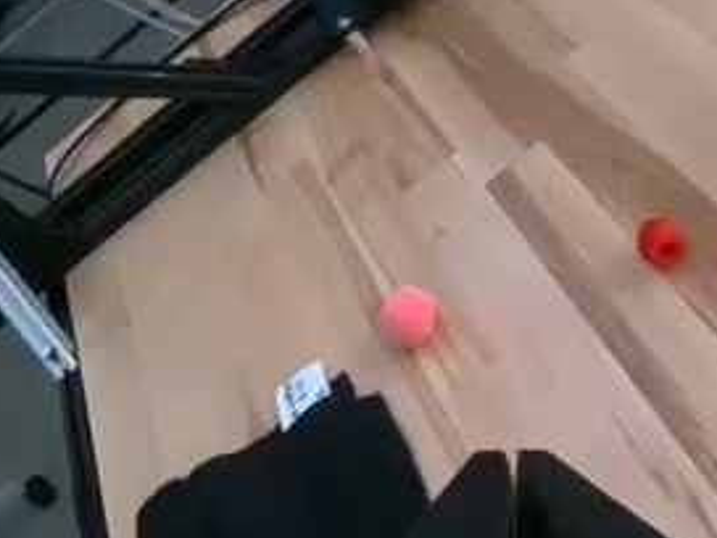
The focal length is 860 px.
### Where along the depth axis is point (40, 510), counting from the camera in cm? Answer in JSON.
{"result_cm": 187.8}

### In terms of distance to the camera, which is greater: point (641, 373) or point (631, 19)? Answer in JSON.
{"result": "point (631, 19)"}

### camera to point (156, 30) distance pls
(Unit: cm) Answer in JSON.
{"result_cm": 253.2}

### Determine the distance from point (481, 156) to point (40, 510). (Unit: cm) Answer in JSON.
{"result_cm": 165.1}

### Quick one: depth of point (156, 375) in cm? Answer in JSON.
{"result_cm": 59.3}

